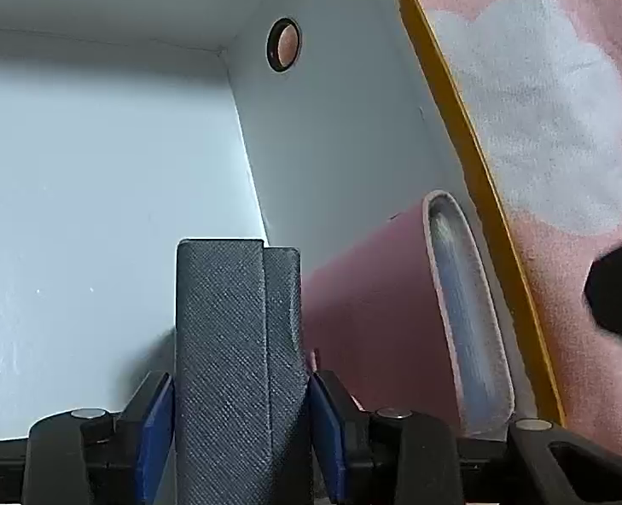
In terms of distance to the camera, between the spot at (206, 275) and the spot at (386, 55) the larger belongs to the spot at (386, 55).
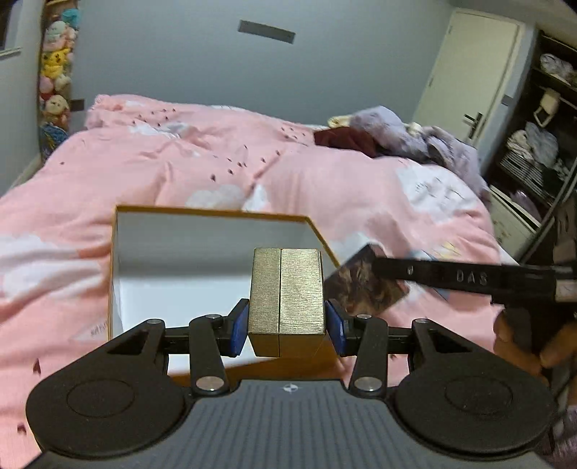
In terms of distance to the camera, between the spot at (200, 32) and the spot at (431, 117) the larger belongs to the spot at (431, 117).
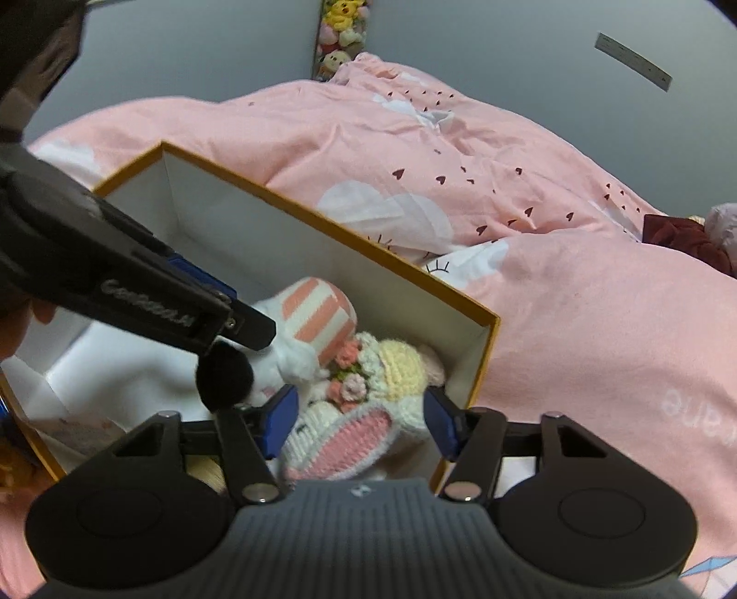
In terms of distance to the camera, between the spot at (601, 105) and the spot at (219, 190) the larger belongs to the spot at (601, 105).
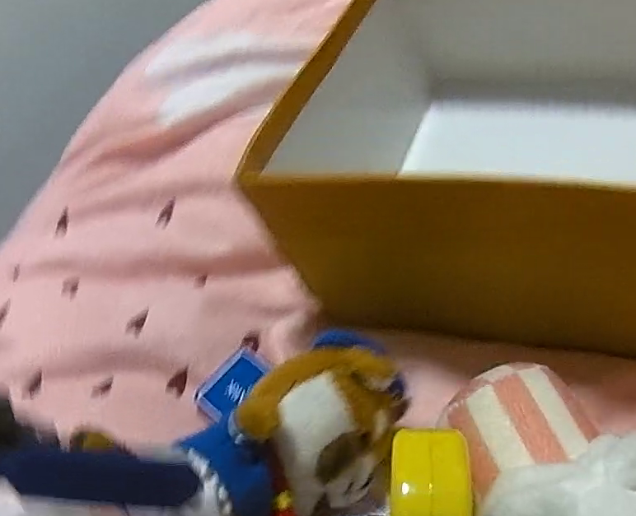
In terms of distance to the camera, between the spot at (122, 403) and the spot at (574, 33) the larger belongs to the spot at (574, 33).
